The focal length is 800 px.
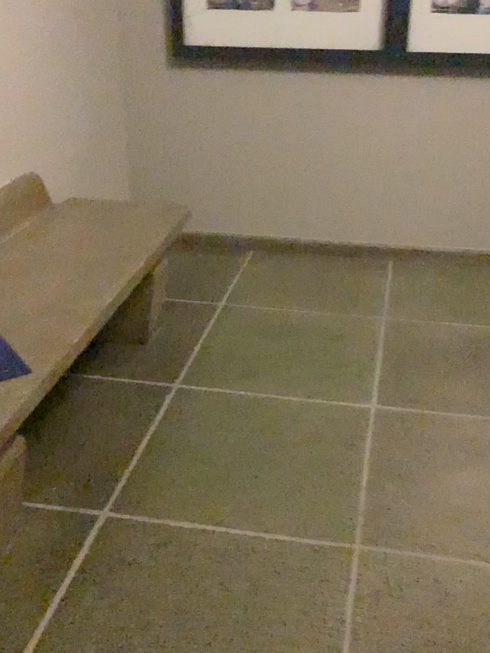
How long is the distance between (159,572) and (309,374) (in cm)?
107

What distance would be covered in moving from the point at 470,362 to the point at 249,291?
1031mm

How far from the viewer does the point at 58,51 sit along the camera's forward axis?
3069 mm

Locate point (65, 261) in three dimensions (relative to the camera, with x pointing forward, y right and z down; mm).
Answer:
(2520, -560, -203)

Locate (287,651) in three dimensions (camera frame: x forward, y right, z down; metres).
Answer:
(1.70, 0.09, 0.71)

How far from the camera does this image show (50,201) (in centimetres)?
303

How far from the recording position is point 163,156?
12.7ft

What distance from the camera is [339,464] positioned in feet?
7.62

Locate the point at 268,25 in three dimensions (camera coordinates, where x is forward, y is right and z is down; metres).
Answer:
(3.49, 0.10, -1.30)

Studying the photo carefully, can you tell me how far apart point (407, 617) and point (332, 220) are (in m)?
2.34

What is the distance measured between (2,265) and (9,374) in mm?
699

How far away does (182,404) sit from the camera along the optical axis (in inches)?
103

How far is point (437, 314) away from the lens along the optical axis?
3244mm

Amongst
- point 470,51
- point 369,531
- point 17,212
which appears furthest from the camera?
point 470,51

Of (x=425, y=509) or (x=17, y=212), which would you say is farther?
(x=17, y=212)

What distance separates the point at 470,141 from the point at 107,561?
2.49 metres

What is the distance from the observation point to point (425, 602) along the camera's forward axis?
183 centimetres

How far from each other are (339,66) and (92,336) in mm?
1847

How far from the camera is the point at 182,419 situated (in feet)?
8.33

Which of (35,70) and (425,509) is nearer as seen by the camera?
(425,509)

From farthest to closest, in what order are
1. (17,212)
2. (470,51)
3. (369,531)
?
1. (470,51)
2. (17,212)
3. (369,531)

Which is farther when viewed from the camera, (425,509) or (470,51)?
(470,51)

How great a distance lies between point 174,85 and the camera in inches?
145
